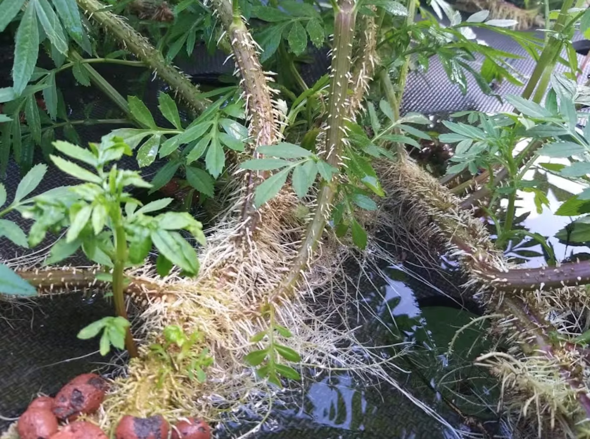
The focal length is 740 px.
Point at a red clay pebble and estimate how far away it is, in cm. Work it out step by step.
Position in the image: (80, 431)
Endpoints: (51, 436), (104, 432)
Span in pixels = √((104 − 51)² + (436 − 432)²) = 53 px
Actual span ≈ 1.6 cm
Depth = focal length × actual span ÷ span in pixels = 740 × 1.6 ÷ 53 = 22.3 cm
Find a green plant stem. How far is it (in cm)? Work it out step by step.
Position in the image: (120, 280)
Endpoints: (117, 210), (131, 357)
Span in pixels = √((131 − 117)² + (357 − 210)²) = 148 px
Actual span ≈ 4.6 cm
Depth = focal length × actual span ÷ span in pixels = 740 × 4.6 ÷ 148 = 23.0 cm
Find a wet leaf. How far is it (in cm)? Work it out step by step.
Position in the image: (25, 50)
Endpoints: (18, 95), (31, 6)
Span in pixels = √((31 − 18)² + (95 − 6)²) = 90 px
Actual span ≈ 3.3 cm
Depth = focal length × actual span ÷ span in pixels = 740 × 3.3 ÷ 90 = 27.1 cm
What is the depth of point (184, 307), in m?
0.262
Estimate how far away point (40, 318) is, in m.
0.289
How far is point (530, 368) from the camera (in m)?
0.267
